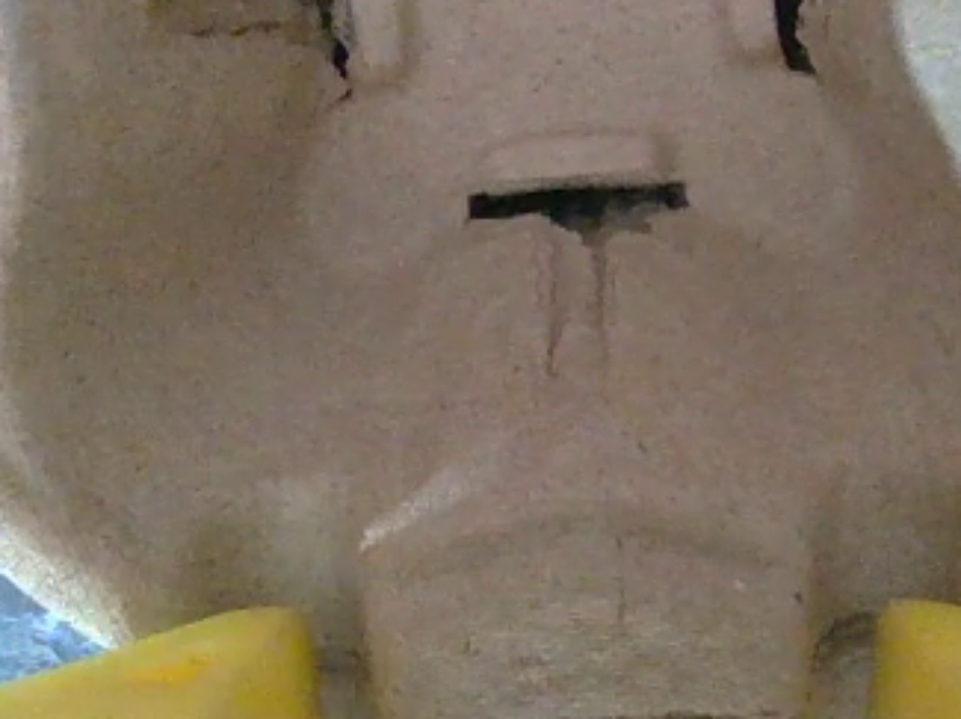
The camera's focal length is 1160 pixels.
(1) How much approach distance remains between the fingertips and the pulp cup carrier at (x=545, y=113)?
A) 19 mm
B) 39 mm
Solution: B
(2) Lateral shift needed to align the end effector with the pulp cup carrier?
Solution: left: 4 mm
(3) For the tool to point directly at the pulp cup carrier, does it move up or down in the camera picture?
A) up
B) down
Solution: A
